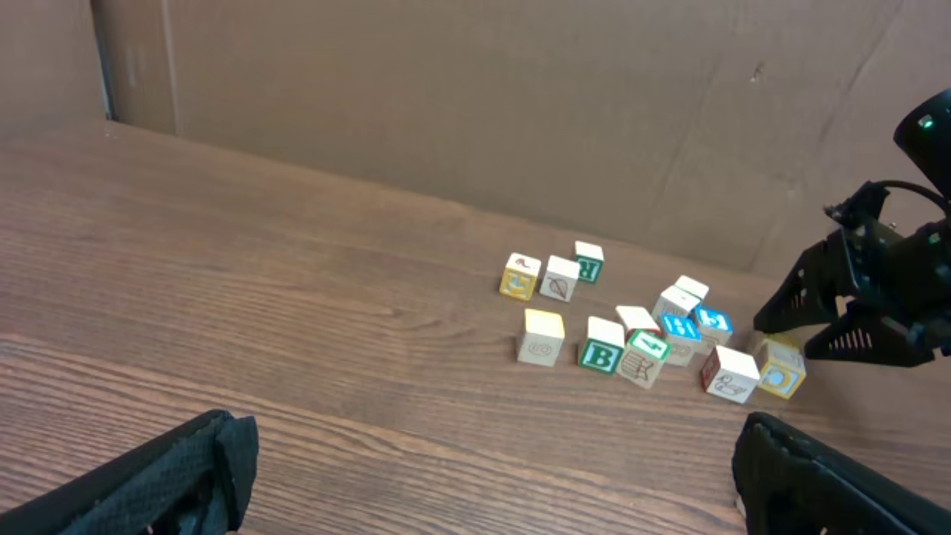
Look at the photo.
Distance from the fingertips to the white cube at pixel (x=728, y=373): 0.351 m.
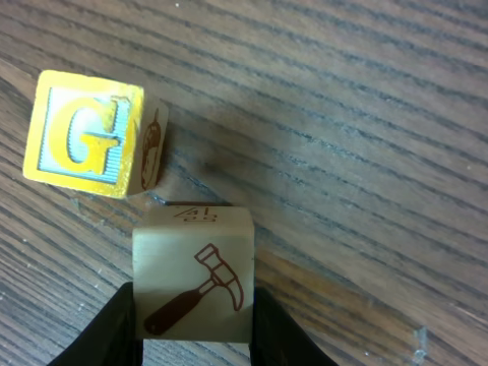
Distance from the fingertips to the white cube at pixel (x=192, y=239): 0.025 m.
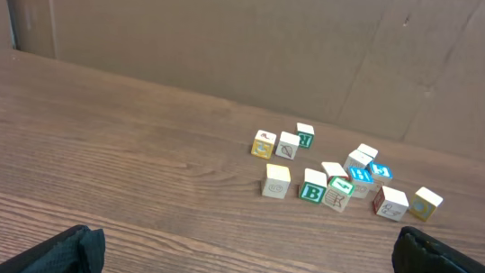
Distance from the fingertips to the white cube at pixel (x=289, y=140): 0.377 m.
